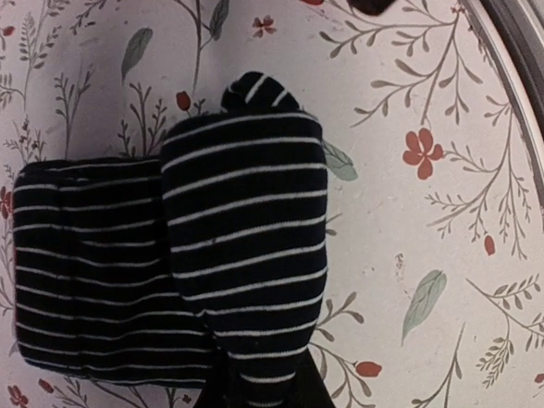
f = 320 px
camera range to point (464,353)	10.7 cm
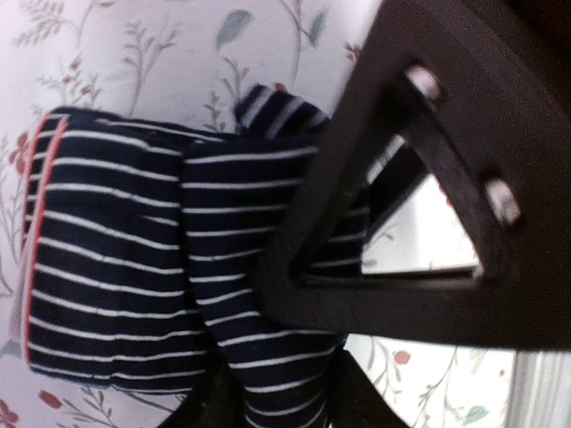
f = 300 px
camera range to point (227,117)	10.5 cm
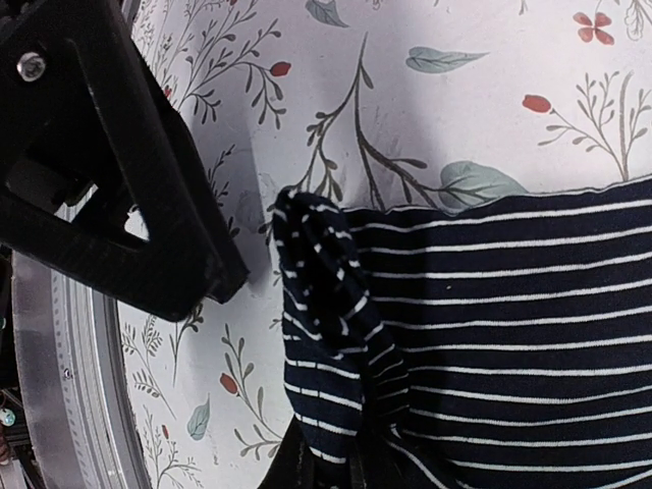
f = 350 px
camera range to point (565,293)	7.0 cm
